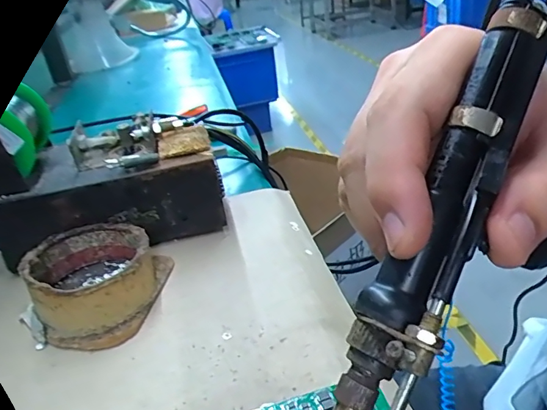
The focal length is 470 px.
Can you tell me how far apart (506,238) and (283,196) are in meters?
0.324

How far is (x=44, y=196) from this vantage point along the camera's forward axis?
35.8 centimetres

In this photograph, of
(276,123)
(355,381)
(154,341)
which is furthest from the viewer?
(276,123)

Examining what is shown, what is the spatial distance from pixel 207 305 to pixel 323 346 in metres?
0.088

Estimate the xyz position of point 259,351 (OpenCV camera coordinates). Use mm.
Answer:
(-8, 88, 281)

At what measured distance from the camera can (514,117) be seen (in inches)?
5.92

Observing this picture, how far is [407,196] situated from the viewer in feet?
0.454

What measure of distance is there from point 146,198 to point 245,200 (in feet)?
0.342

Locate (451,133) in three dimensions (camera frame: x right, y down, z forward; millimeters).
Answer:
(59, -24, 155)

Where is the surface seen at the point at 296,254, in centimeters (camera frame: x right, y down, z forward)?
(1.8, 3.9, 36.9)

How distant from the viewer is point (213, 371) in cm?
27.3

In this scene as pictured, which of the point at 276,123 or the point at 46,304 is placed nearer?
the point at 46,304

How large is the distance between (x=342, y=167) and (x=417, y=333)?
6.6cm

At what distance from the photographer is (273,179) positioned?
1.746 feet

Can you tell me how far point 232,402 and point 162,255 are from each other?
0.158 metres

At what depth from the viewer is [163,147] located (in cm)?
38.6

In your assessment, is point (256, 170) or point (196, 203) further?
point (256, 170)

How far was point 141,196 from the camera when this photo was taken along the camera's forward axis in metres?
0.373

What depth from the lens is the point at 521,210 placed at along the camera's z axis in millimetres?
145

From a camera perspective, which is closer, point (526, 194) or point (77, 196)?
point (526, 194)

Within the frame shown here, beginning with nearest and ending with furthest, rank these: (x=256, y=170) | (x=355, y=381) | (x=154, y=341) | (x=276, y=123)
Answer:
1. (x=355, y=381)
2. (x=154, y=341)
3. (x=256, y=170)
4. (x=276, y=123)

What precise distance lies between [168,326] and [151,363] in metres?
0.030

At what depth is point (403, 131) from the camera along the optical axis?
0.147 metres
